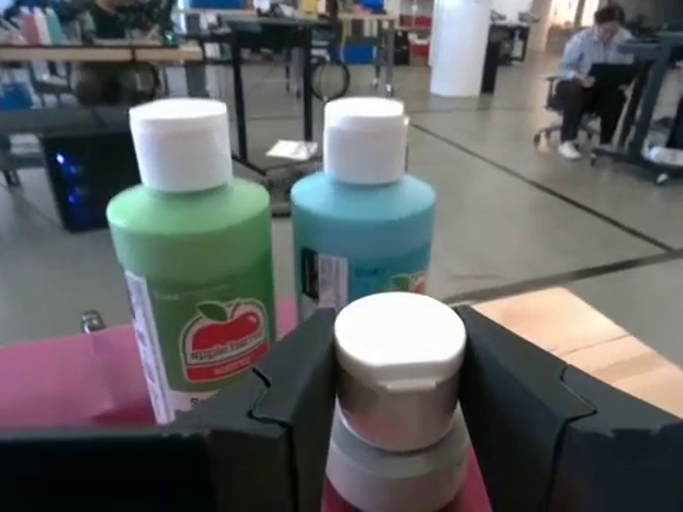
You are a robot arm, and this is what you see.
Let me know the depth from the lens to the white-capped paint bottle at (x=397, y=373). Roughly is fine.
The camera is separated from the white-capped paint bottle at (x=397, y=373) by 84mm.

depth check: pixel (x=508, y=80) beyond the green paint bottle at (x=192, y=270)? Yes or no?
yes

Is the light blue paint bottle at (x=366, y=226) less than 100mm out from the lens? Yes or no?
no

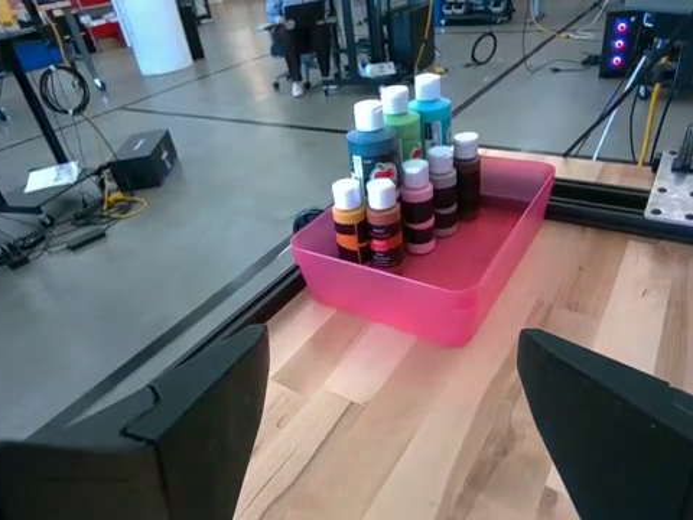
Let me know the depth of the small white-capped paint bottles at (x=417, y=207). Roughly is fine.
The camera is separated from the small white-capped paint bottles at (x=417, y=207) by 481mm.

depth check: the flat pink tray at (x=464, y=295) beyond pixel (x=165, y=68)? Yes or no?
no

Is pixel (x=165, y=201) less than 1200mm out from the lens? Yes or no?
no

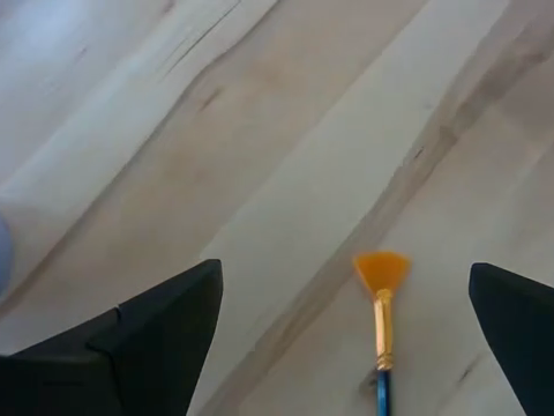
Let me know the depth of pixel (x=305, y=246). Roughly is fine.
The camera is separated from pixel (x=305, y=246) by 163mm.

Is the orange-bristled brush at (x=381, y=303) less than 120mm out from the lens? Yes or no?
no

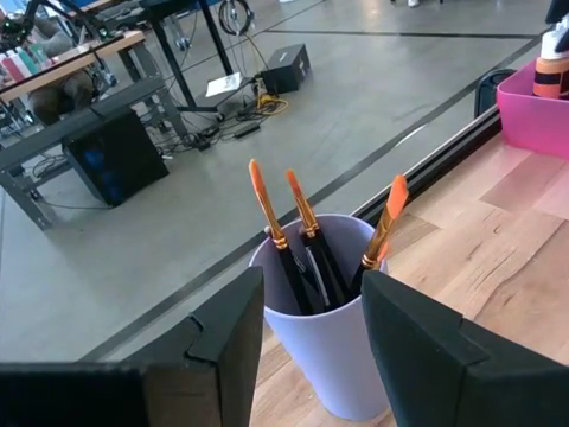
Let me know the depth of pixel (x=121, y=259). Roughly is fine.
The camera is separated from pixel (x=121, y=259) by 2006mm.

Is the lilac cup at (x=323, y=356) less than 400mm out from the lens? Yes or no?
yes

